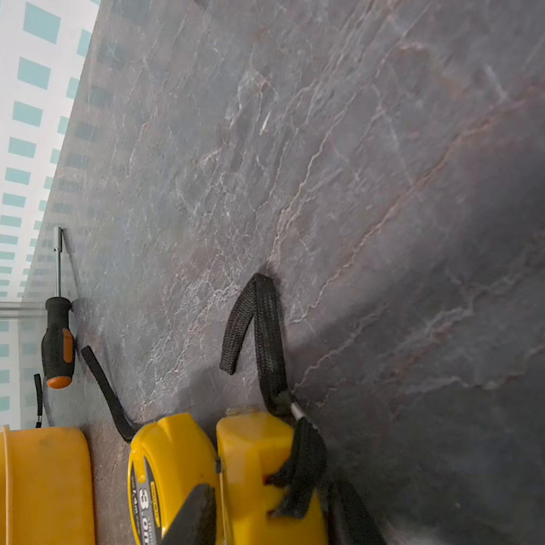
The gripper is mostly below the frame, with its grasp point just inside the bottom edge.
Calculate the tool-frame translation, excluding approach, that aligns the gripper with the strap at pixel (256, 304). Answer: 6 millimetres to the left, 27 millimetres up
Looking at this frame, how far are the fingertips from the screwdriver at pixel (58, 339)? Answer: 361 millimetres
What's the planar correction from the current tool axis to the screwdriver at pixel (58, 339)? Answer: 226 millimetres to the left, 109 millimetres down
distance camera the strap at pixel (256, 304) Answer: 140 millimetres
